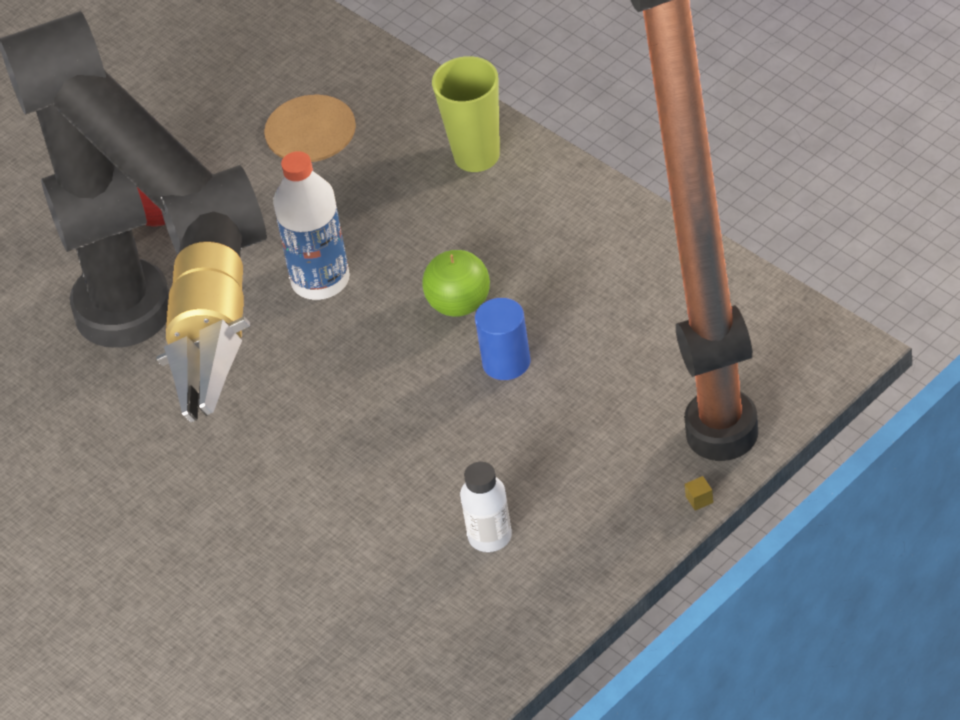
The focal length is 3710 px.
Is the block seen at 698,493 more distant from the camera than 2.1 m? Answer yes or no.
Yes
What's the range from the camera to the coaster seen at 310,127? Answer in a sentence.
I'd say 4.05 m.
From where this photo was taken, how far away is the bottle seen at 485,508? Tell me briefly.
Looks like 3.59 m.
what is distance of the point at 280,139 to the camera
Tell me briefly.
Approximately 4.04 m.
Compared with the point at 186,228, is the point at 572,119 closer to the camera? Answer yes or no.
No
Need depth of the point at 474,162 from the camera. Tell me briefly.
About 3.97 m from the camera.
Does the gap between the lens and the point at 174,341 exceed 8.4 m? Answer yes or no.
No
